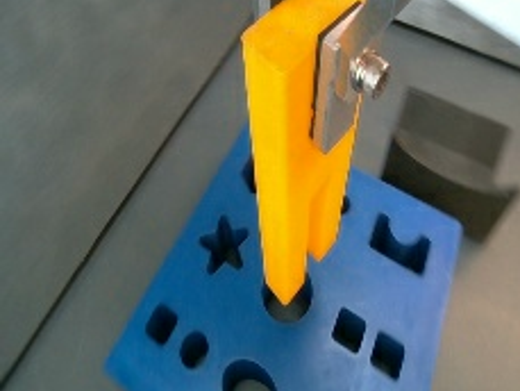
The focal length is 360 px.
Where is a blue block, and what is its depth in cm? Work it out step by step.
Pixel: (355, 369)
Edge pixels: (166, 258), (428, 389)
Size in the image = √((428 − 166)² + (389 − 258)²) = 293 px
Actual size ≈ 22.7 cm
Depth = focal length × actual size ÷ size in the image = 360 × 22.7 ÷ 293 = 27.9 cm
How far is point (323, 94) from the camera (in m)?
0.12
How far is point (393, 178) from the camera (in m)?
0.37
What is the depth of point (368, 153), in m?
0.42
